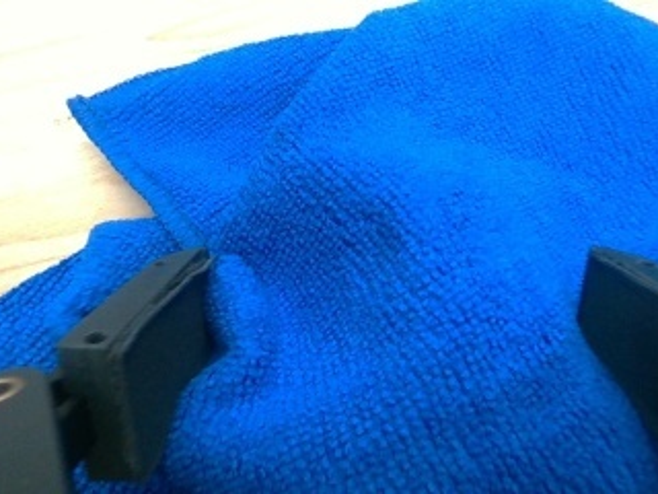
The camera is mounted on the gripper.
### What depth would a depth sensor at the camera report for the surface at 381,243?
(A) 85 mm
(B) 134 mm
A

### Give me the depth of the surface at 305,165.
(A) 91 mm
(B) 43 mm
A

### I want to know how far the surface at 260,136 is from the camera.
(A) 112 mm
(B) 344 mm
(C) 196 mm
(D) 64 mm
A

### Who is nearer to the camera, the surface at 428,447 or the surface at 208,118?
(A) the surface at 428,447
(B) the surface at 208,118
A

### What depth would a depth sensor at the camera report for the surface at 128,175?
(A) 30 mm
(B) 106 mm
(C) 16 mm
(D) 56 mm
B

